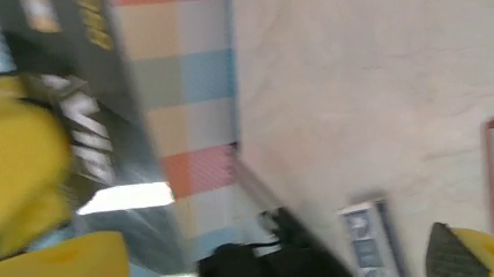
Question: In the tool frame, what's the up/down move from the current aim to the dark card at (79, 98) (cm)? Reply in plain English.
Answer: The dark card at (79, 98) is 1.9cm up.

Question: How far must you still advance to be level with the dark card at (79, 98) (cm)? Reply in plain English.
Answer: 3.1cm from the fingertips.

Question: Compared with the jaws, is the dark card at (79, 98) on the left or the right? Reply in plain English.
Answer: Pretty sure it's left.

